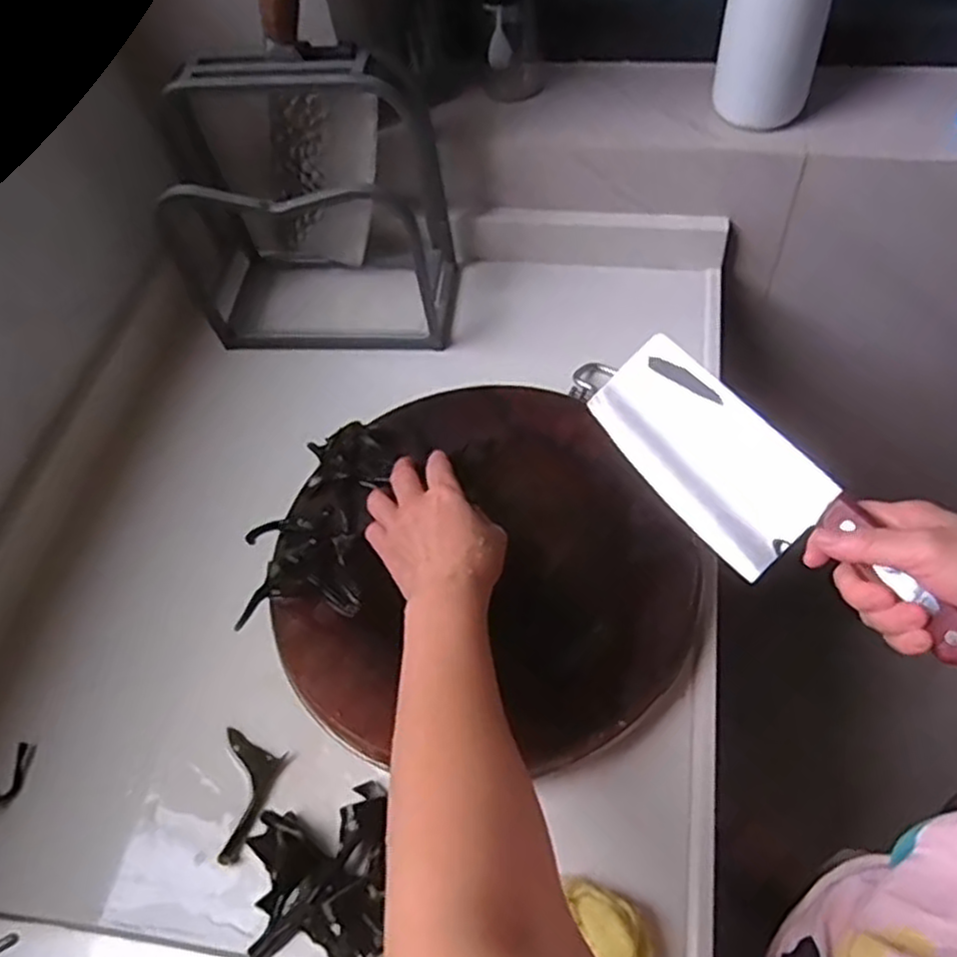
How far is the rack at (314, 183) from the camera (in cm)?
64.4
